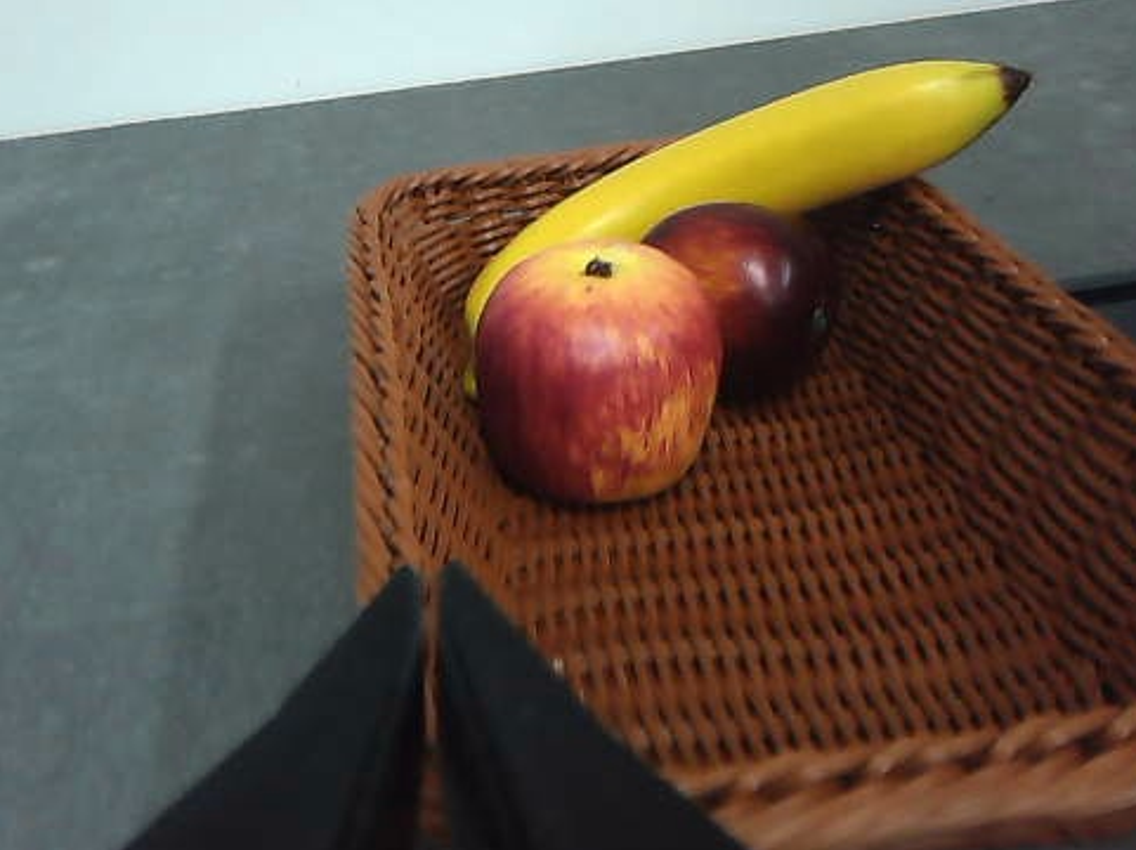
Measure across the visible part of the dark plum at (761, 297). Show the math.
Real size ≈ 5.9 cm
Endpoints: (715, 205), (800, 374)
Apparent size = sqrt((800 - 715)^2 + (374 - 205)^2) = 189 px
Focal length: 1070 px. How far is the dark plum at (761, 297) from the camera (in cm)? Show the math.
Depth = focal length * real size / apparent size = 1070 * 5.9 / 189 = 33.4 cm
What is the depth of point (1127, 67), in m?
0.610
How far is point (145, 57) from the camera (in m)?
0.675
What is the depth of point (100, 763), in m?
0.265
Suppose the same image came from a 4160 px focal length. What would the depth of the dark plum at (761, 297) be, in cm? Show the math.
Depth = focal length * real size / apparent size = 4160 * 5.9 / 189 = 129.9 cm
